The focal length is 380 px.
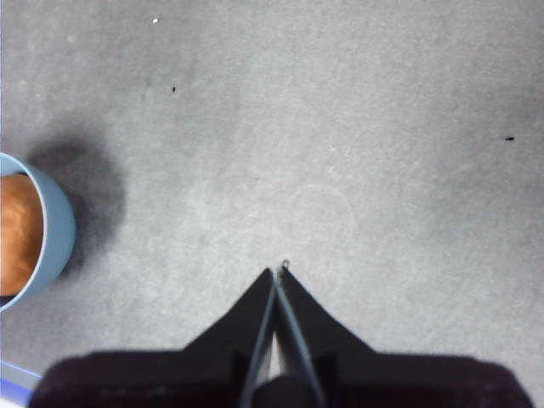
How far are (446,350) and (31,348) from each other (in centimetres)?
33.1

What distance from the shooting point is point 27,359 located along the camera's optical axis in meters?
0.327

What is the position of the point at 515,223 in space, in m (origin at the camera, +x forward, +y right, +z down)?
(0.246, 0.151, 0.014)

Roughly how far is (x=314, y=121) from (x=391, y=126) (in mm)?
55

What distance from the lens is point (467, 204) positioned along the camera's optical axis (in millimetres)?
254

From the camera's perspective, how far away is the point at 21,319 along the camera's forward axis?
33.2 centimetres

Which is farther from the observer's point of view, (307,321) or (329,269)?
(329,269)

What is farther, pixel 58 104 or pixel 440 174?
pixel 58 104

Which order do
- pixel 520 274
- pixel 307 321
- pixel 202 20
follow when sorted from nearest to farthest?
pixel 307 321, pixel 520 274, pixel 202 20

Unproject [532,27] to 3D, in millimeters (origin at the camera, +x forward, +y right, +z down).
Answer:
(253, 168, -116)

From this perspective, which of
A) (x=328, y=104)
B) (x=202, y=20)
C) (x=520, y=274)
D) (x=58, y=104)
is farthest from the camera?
(x=58, y=104)

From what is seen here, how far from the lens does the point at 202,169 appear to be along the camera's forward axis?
0.302 metres

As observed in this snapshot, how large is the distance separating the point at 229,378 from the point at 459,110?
0.845ft

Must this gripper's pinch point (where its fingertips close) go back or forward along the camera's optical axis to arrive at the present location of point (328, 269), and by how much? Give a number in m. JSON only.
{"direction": "forward", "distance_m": 0.138}

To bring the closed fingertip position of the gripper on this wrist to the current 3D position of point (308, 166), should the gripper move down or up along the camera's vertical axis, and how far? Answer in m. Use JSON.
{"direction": "up", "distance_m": 0.053}

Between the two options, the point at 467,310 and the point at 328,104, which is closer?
the point at 467,310

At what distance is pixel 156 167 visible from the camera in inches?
12.29

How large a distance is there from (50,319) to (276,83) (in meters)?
0.271

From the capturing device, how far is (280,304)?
106 millimetres

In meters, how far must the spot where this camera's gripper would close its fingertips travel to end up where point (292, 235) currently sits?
0.147

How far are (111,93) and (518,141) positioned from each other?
1.026 ft

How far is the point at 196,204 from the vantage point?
0.301 meters

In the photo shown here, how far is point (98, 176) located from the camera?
0.325 metres

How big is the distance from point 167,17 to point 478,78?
0.245 metres

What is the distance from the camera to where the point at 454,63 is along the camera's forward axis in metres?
0.263

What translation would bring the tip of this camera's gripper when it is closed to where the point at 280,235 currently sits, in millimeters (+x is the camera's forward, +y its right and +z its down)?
(149, 1, -2)

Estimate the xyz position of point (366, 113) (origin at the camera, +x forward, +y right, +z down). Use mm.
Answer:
(275, 63, -64)
